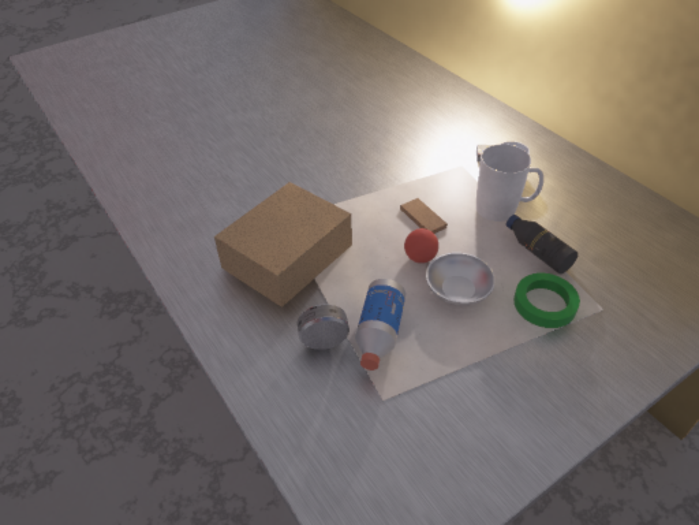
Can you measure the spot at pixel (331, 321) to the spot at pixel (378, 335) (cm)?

Approximately 8.0 cm

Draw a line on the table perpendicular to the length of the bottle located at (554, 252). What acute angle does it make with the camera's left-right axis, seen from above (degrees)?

Approximately 34°

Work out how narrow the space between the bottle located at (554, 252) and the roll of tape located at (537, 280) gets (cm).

Approximately 1.7 cm

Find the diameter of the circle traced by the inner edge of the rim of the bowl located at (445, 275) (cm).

Approximately 11.9 cm

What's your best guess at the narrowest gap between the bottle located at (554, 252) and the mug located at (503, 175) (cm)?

Approximately 2.2 cm

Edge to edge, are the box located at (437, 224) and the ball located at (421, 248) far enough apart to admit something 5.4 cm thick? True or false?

False

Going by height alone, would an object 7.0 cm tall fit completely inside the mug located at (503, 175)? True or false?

True

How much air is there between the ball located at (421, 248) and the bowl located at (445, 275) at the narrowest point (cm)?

Approximately 0.9 cm

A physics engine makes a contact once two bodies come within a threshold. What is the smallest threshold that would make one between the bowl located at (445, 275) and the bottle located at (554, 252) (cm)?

Approximately 10.6 cm

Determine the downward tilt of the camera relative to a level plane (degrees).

Approximately 46°

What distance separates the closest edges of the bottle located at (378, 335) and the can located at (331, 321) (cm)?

Approximately 1.1 cm

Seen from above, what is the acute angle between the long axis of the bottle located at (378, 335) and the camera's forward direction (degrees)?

Approximately 14°

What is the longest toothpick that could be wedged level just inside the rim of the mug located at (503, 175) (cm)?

Approximately 9.5 cm

